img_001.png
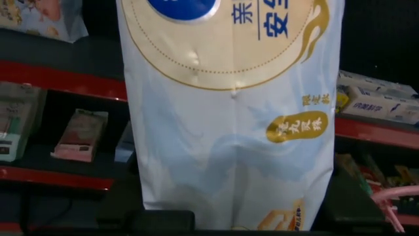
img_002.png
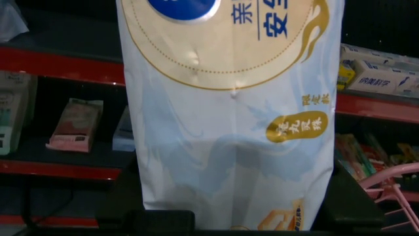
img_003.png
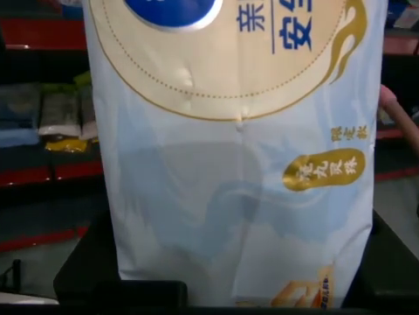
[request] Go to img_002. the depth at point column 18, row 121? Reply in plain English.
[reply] 65.8 cm, roughly.
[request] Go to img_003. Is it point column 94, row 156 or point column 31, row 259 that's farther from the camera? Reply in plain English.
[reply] Looks like point column 31, row 259.
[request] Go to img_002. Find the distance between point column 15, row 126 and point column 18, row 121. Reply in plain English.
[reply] Approximately 1.7 cm.
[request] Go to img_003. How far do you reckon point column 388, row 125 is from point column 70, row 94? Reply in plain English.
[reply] Approximately 114.2 cm.
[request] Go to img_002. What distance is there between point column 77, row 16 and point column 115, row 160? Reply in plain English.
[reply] Close to 43.8 cm.
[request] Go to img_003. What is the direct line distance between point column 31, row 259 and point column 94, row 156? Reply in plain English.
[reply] roughly 58.7 cm
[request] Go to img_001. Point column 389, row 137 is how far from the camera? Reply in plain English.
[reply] About 48.7 cm from the camera.
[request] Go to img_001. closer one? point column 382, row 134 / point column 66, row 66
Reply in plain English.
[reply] Point column 66, row 66 is closest.
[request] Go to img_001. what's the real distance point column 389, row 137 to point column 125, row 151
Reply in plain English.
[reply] Approximately 74.5 cm.
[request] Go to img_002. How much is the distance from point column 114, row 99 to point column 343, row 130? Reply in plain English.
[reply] Around 98.7 cm, point to point.
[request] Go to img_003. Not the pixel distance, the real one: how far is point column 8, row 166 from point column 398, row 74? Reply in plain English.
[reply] ~148.8 cm
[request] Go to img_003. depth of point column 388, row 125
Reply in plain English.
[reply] About 110.6 cm.
